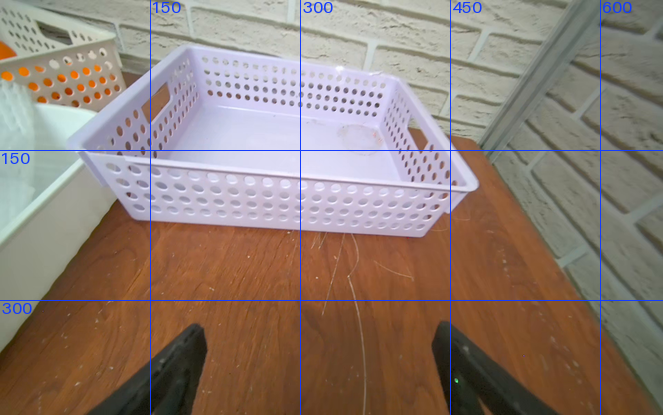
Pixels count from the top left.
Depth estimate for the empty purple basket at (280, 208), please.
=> 0.200 metres
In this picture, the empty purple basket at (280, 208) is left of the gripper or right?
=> left
